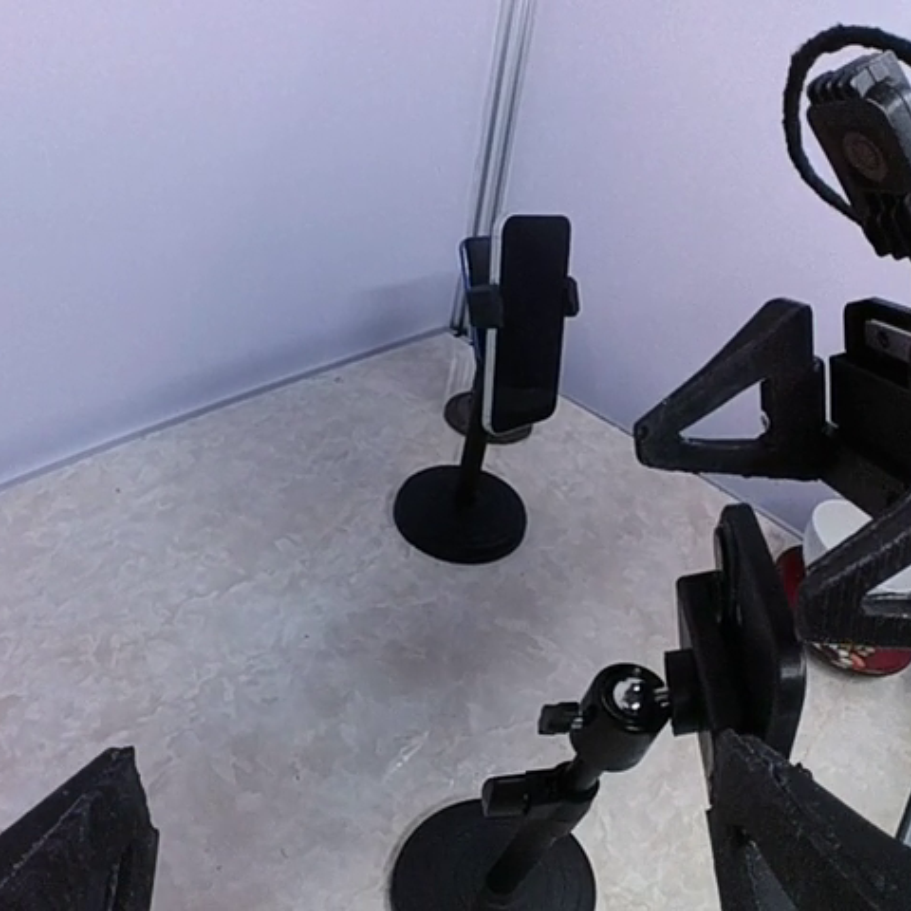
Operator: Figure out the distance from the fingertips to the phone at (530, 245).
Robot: Around 36.9 cm to the phone at (530, 245).
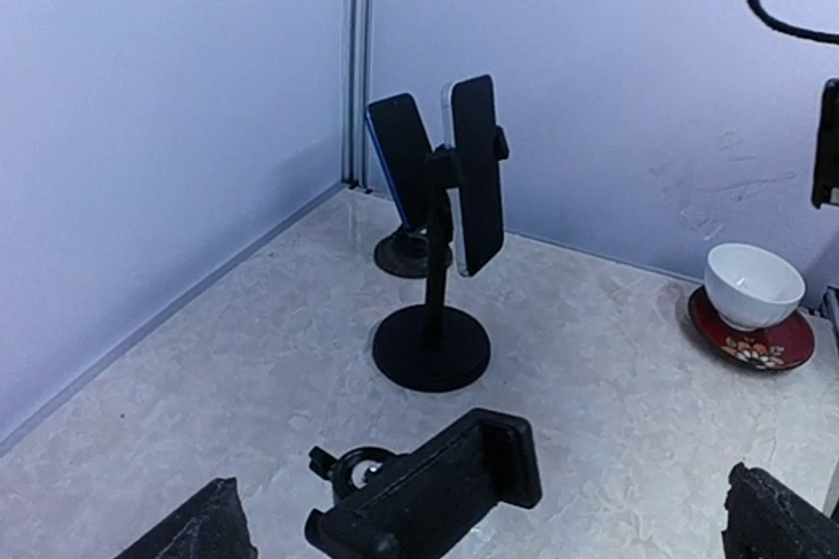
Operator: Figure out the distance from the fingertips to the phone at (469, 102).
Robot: Around 33.5 cm to the phone at (469, 102).
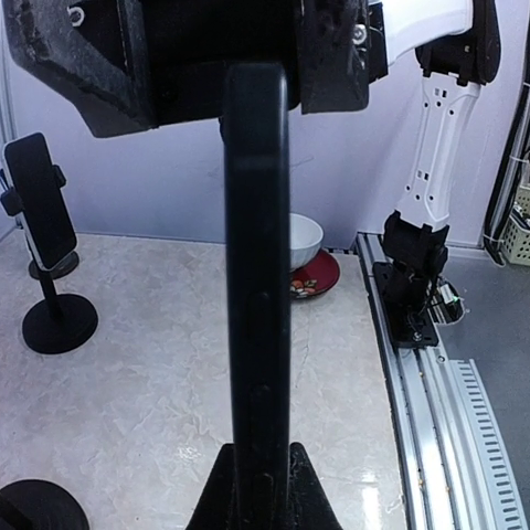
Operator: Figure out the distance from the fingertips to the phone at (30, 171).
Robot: Around 38.6 cm to the phone at (30, 171).
